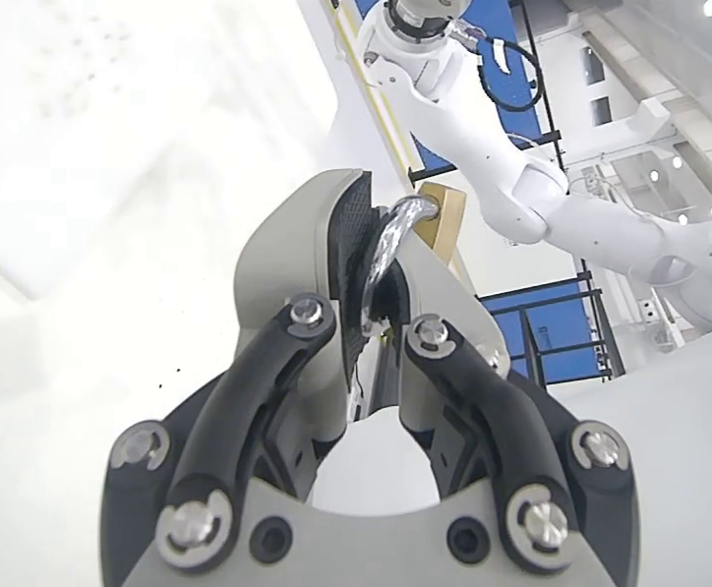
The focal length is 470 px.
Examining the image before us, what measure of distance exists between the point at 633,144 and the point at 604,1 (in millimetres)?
3458

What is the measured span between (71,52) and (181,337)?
0.22 metres

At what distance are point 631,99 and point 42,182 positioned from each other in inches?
336.89

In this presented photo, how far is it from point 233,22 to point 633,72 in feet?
28.20

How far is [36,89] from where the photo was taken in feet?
0.91

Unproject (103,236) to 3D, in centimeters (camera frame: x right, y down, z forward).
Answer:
(-17.1, -3.8, 32.0)

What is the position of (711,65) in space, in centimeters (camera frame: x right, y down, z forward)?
(574.8, -360.3, 665.0)

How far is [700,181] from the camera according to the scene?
20.509 ft

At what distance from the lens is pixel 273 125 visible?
571mm

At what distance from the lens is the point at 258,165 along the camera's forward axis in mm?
523

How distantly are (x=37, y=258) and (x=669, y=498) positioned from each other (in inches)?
19.76

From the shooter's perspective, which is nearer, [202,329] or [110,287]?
[110,287]

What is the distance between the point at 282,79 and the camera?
60.9cm

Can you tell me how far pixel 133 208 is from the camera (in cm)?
34.6

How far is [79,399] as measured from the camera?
0.964ft

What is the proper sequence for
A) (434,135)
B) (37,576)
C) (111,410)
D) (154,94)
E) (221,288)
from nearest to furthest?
(37,576) → (111,410) → (154,94) → (221,288) → (434,135)

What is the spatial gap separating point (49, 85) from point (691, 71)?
30.677ft

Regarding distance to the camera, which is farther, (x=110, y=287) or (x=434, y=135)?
(x=434, y=135)

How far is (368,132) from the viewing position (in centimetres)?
330.5

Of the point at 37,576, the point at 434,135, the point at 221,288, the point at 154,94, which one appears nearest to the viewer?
the point at 37,576

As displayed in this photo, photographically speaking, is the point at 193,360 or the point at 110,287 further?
the point at 193,360

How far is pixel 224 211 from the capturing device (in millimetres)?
454

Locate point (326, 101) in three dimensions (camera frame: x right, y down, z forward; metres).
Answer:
(-0.050, -0.321, 0.758)
